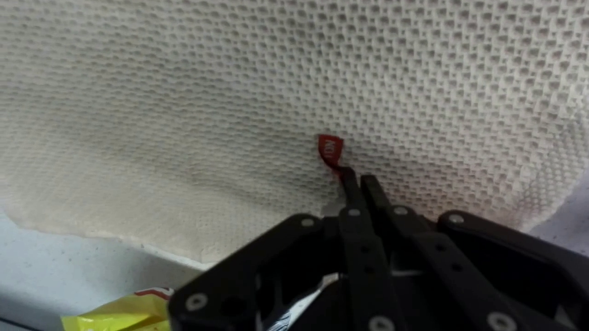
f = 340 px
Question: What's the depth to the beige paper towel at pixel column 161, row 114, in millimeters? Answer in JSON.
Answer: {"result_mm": 183}

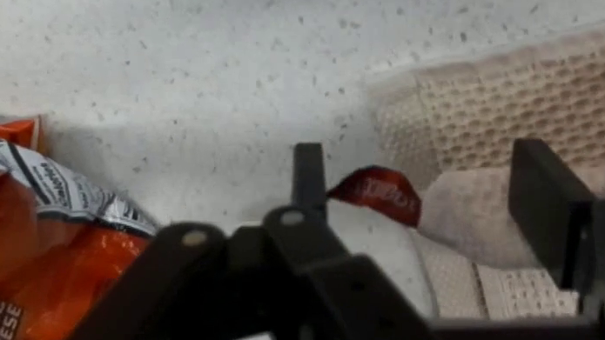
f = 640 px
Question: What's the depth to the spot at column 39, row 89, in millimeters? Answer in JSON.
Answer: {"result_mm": 258}

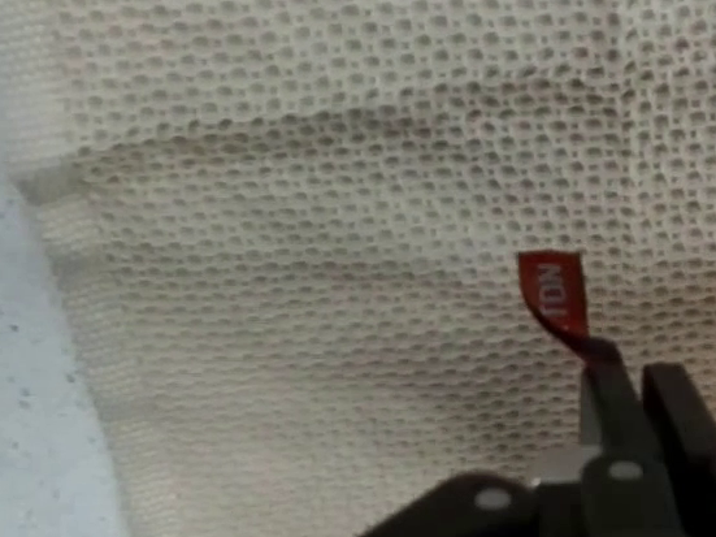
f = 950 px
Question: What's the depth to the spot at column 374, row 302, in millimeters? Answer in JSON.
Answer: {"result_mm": 259}

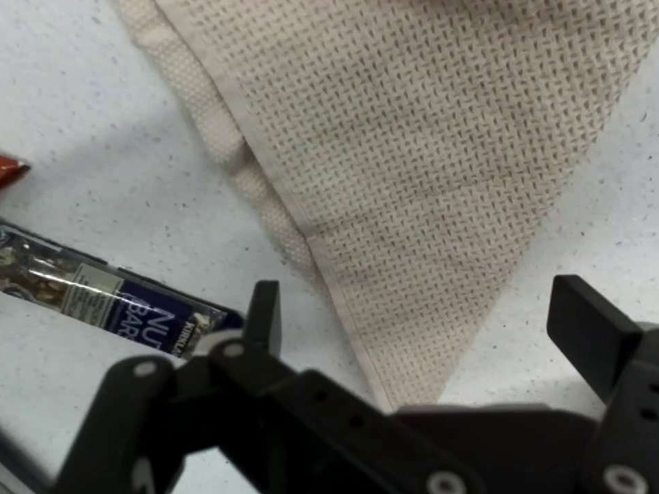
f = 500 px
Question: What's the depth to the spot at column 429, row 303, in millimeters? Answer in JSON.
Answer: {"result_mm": 280}

